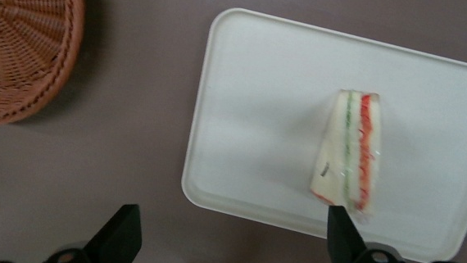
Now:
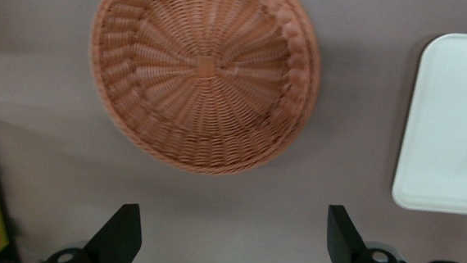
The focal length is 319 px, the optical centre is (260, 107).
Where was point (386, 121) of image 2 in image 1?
[179, 99]
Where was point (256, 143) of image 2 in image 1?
[23, 96]
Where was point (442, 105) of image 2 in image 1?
[236, 89]
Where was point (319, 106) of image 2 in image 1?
[109, 70]
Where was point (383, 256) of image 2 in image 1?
on the gripper
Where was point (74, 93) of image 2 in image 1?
out of view
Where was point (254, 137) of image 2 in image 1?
[26, 89]
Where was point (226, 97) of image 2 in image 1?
[5, 41]
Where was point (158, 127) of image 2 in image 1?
out of view
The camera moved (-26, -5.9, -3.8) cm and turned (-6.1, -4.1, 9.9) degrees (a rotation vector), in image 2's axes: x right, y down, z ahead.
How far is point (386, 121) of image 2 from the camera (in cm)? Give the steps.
Match in image 1: (179, 99)
Lens distortion: small
Corrected for the turn = (179, 99) rotated by (6.1, 4.1, -9.9) degrees = (199, 77)
Disparity in x = 199 - 386 = -187 px
Pixels from centre = 199 - 260 = -61 px
Depth = (focal length * move right - pixels from centre * move ahead) / disparity = (319 * (-26) - (-61) * (-3.8)) / (-187) = (-8294 - 231.8) / (-187) = -8525.8 / (-187) = 45.6 cm
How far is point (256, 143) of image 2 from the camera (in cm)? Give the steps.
Match in image 1: (23, 96)
Lens distortion: small
Corrected for the turn = (23, 96) rotated by (6.1, 4.1, -9.9) degrees = (55, 101)
Disparity in x = 55 - 256 = -201 px
Pixels from centre = 55 - 260 = -205 px
Depth = (focal length * move right - pixels from centre * move ahead) / disparity = (319 * (-26) - (-205) * (-3.8)) / (-201) = (-8294 - 779) / (-201) = -9073 / (-201) = 45.1 cm
